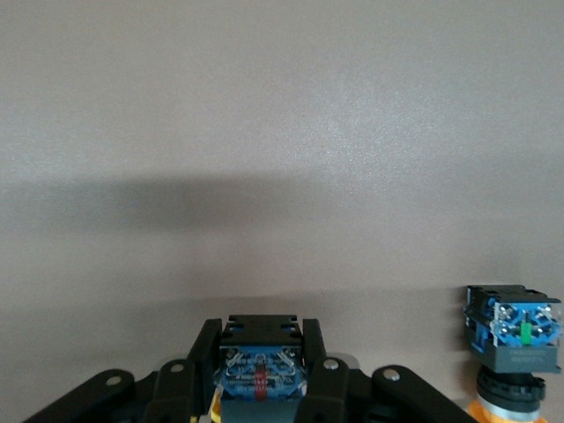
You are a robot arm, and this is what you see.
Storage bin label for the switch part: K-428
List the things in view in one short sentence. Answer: Two switch-like parts with see-through blue sections, black gripper fingers and a plain grey surface are in view.
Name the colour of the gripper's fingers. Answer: Black
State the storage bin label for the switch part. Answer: The switch part's storage bin label is K-428.
Find the distance between the button located at 262,369 and the camera. A rough figure will do. Tell me briefly. Answer: Depth: 14 centimeters.
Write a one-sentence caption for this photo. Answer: A gripper's fingers close around a switch-like part while a similar one stands to the right on a grey surface.
